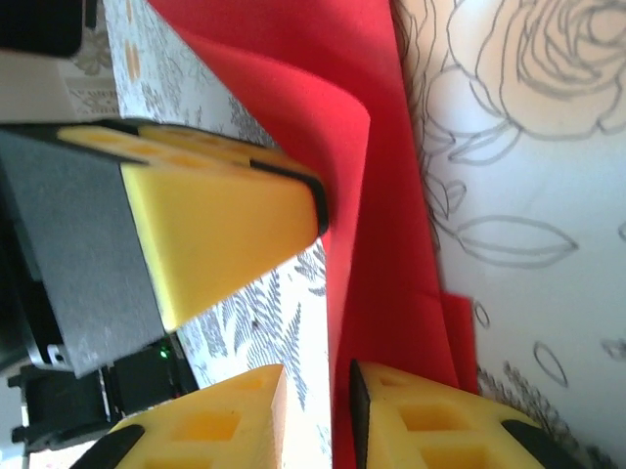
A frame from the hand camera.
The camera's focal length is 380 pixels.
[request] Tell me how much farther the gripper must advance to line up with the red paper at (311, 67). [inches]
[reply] 1.2 in
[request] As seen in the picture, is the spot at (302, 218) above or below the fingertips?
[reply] above
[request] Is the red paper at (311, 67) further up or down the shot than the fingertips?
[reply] up
